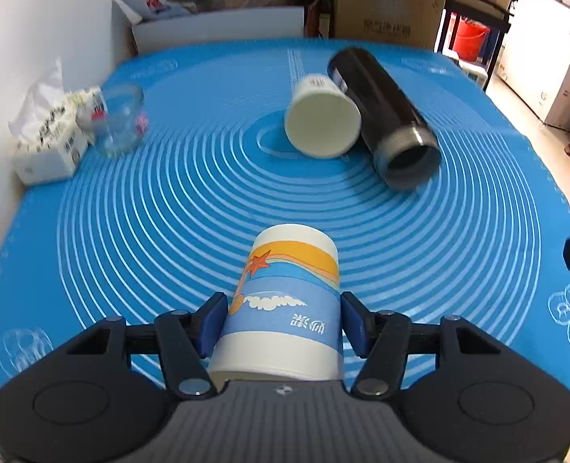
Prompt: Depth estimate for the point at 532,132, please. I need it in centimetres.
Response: ~116.6 cm

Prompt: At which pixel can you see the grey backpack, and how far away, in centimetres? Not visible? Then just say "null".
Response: null

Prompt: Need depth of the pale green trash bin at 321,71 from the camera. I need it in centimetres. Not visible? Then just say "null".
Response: null

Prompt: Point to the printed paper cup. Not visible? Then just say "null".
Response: 285,307

